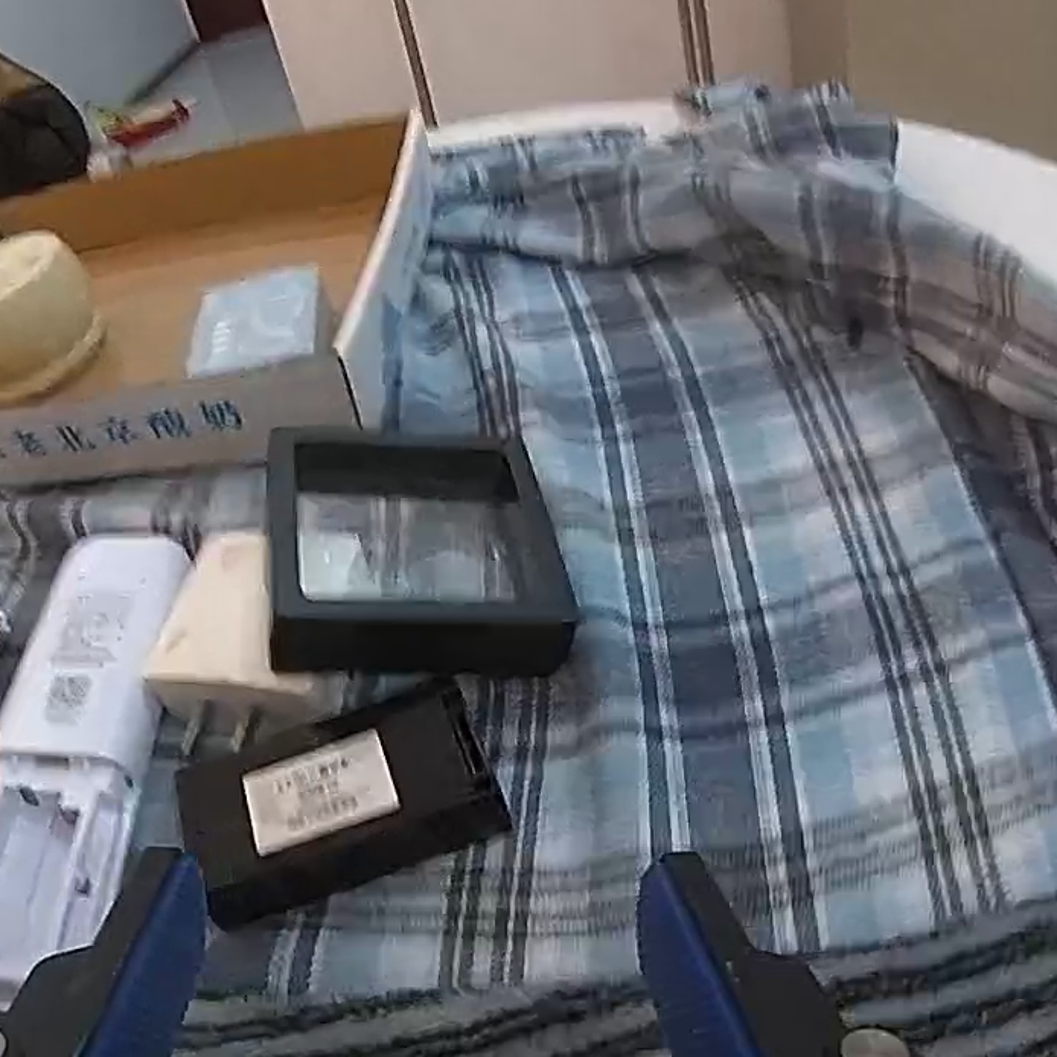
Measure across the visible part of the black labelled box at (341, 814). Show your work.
Physical span ≈ 3.6 cm
Edges: (310, 726), (365, 882)
Apparent span = √((365 - 310)² + (882 - 726)²) = 165 px
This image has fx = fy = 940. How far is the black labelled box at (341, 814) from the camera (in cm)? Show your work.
Distance = focal length × physical span / apparent span = 940 × 3.6 / 165 = 20.5 cm
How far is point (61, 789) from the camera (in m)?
0.201
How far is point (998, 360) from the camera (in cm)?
21.5
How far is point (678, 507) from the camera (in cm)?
24.3
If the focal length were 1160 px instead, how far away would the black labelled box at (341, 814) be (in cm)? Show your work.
Distance = focal length × physical span / apparent span = 1160 × 3.6 / 165 = 25.3 cm
